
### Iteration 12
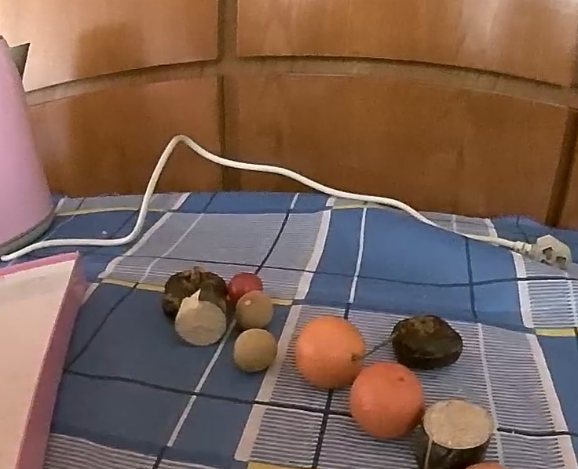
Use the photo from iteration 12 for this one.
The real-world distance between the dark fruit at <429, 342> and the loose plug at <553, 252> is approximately 19.9 cm.
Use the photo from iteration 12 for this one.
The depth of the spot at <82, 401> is 25.5 cm.

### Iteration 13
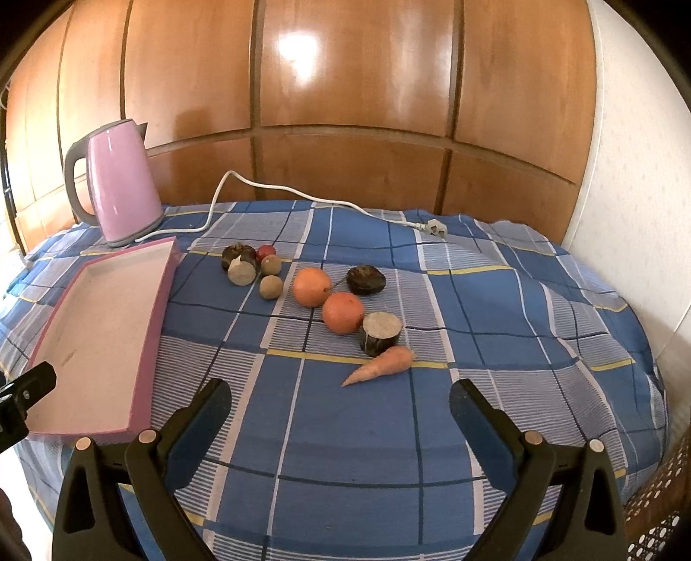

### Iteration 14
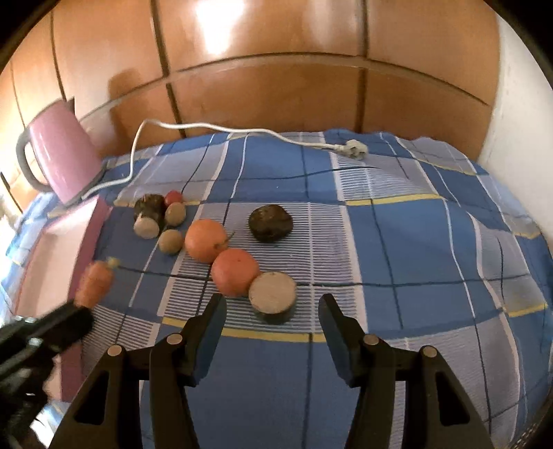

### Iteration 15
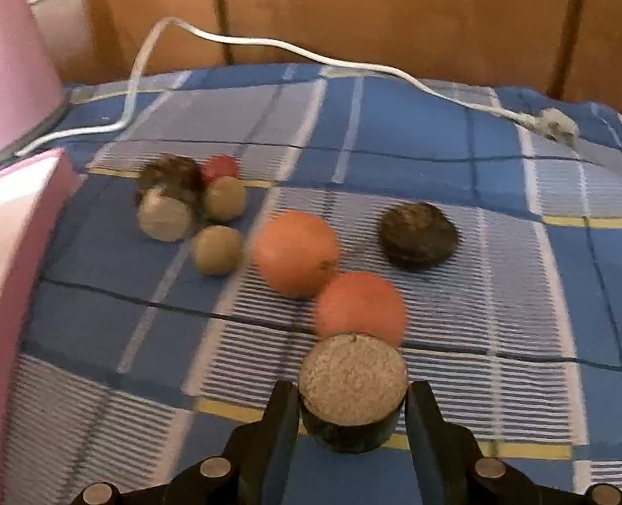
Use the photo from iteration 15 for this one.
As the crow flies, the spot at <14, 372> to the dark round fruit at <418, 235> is 23.0 cm.
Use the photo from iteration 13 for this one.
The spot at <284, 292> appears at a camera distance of 29.5 cm.
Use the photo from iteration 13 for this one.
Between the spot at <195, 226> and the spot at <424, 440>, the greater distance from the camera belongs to the spot at <195, 226>.
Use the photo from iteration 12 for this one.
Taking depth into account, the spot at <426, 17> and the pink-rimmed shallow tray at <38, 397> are 47.5 cm apart.
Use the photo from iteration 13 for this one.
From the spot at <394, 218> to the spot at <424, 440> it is 38.9 cm.
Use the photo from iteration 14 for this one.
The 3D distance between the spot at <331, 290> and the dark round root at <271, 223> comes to 8.2 cm.
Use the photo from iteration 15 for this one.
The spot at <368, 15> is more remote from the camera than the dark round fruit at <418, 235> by 17.4 cm.
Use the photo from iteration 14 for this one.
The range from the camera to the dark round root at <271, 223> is 19.8 cm.
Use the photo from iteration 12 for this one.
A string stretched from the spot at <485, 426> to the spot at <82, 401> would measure 22.4 cm.
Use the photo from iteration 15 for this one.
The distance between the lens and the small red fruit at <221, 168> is 24.7 cm.
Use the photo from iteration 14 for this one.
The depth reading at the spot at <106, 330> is 14.7 cm.
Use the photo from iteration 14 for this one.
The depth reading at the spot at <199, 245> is 17.8 cm.
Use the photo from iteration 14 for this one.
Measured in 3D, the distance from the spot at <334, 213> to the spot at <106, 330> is 27.2 cm.
